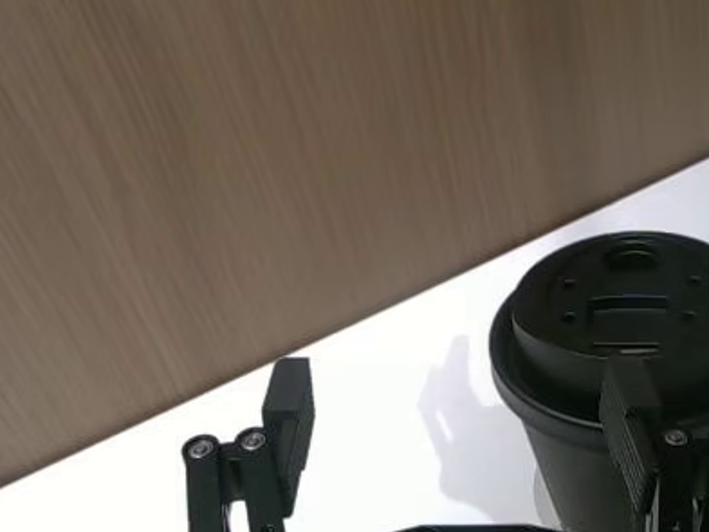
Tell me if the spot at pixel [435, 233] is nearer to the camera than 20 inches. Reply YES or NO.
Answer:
YES
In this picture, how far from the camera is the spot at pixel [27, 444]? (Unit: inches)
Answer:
Roughly 14.6 inches.
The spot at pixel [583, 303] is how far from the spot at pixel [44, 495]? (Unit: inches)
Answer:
Estimated: 11.0 inches.
